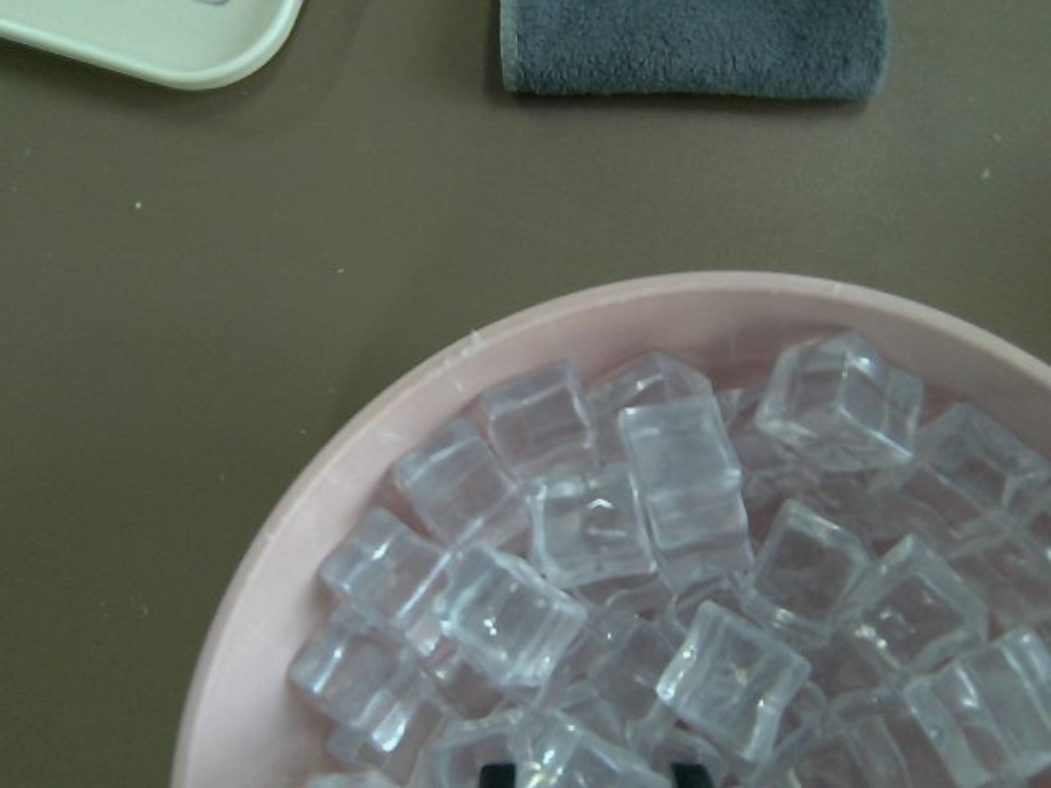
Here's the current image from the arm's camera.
If I flick the pink bowl at pixel 250,734 sideways toward whichever left-or-right border of the image is farthest, does it go left or right? Return JSON.

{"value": "right"}

Someone sees this photo reflected in a mirror. Which half, right or left, should they look at to find the ice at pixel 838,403? Return JSON.

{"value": "left"}

Which way should the camera pan to bring the ice to the centre of the view, left or right? Return JSON.

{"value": "right"}

